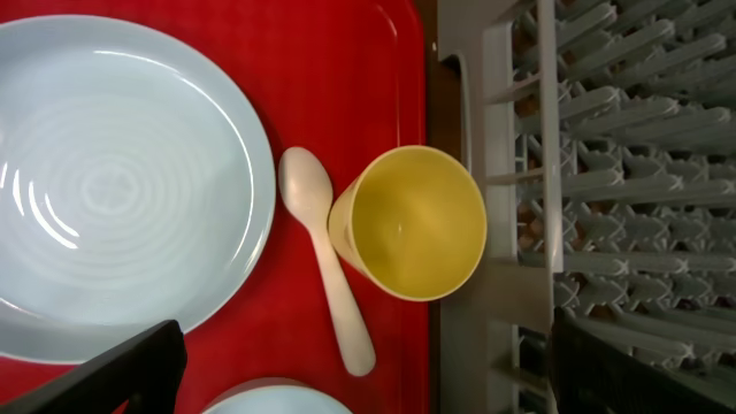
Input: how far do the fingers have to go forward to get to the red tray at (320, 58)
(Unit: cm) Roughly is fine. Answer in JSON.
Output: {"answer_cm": 21}
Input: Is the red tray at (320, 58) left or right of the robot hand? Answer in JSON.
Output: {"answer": "left"}
